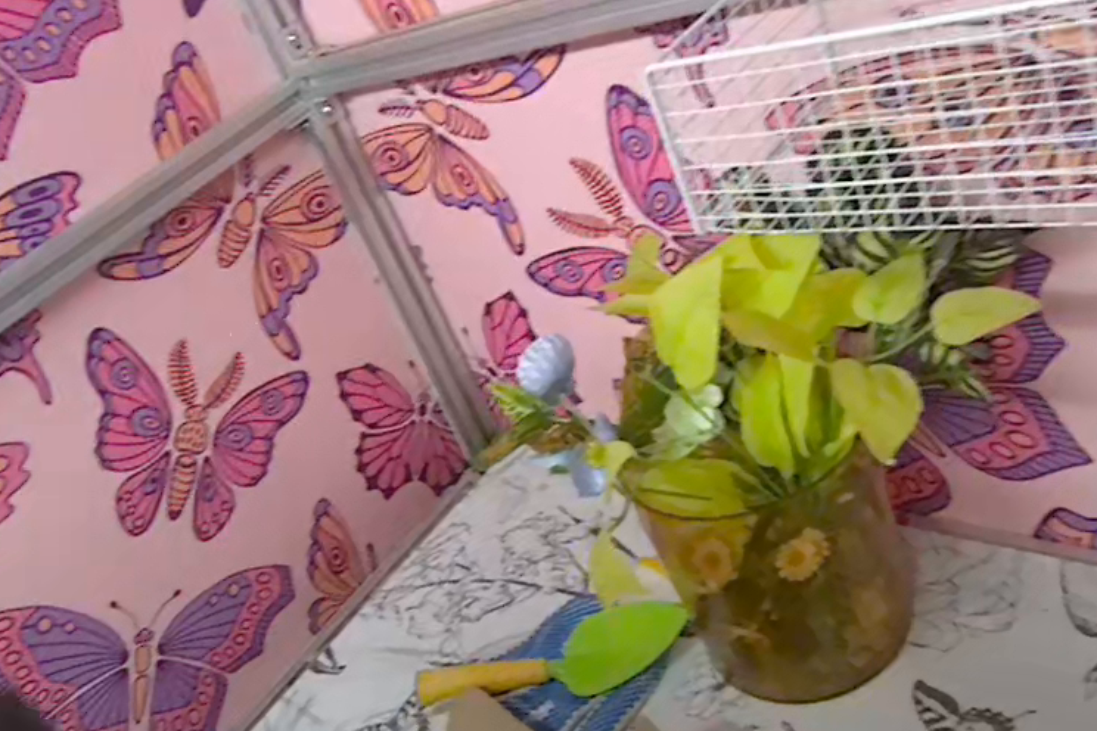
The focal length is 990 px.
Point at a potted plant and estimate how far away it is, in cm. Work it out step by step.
Pixel: (792, 342)
Endpoints: (658, 557), (991, 229)
Span in pixels = sqrt((991 - 658)**2 + (557 - 229)**2) = 467 px
True span ~ 25.7 cm
Depth = focal length * true span / span in pixels = 990 * 25.7 / 467 = 54.5 cm
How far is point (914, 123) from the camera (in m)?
0.576
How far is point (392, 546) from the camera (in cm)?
105.7
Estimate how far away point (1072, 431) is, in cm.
62.4
